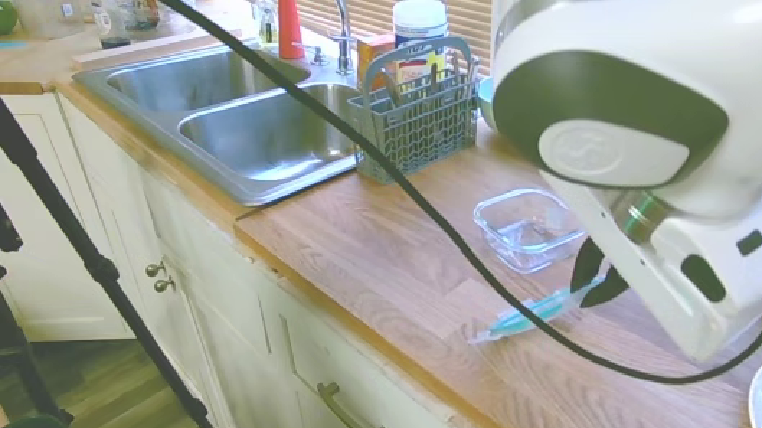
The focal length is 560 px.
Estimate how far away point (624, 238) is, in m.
0.407
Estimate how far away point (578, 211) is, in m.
0.443
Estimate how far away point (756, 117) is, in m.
0.255
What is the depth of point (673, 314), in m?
0.391
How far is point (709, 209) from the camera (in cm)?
31.3
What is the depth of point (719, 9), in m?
0.237
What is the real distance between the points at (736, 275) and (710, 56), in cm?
14.5
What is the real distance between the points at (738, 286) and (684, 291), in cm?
5.6
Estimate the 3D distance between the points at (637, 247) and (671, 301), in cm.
4.3
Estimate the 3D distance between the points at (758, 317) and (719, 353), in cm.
3.4
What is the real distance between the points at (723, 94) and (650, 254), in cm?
16.9
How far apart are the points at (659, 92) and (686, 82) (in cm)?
1.4
